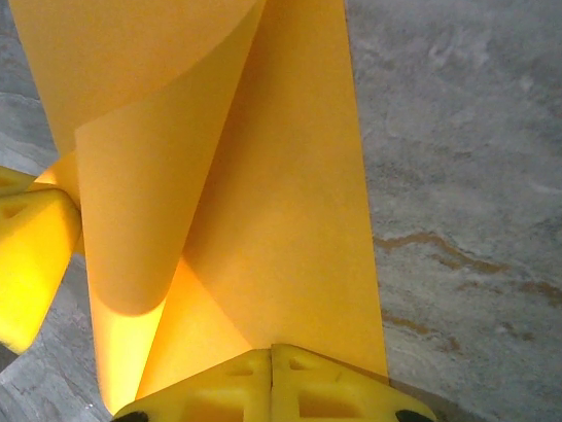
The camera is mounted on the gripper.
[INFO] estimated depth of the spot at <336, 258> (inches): 2.9
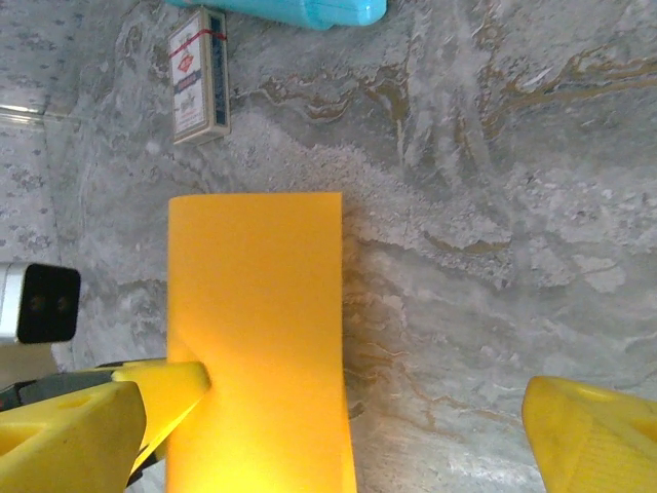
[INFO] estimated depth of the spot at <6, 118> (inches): 28.4
